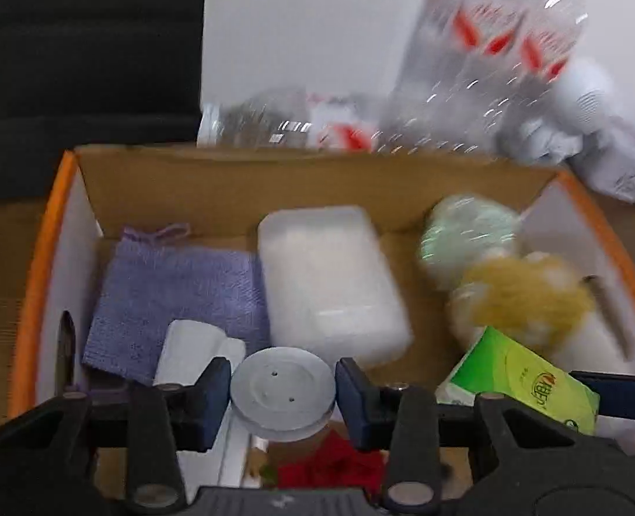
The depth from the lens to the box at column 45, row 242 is 6 in.
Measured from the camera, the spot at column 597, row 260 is 10 in away.
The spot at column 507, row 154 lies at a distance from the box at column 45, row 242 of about 16 in.
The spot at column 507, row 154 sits 16 in from the camera.
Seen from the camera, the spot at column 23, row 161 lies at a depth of 9 in.
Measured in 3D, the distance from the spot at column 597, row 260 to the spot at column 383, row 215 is 6 in.
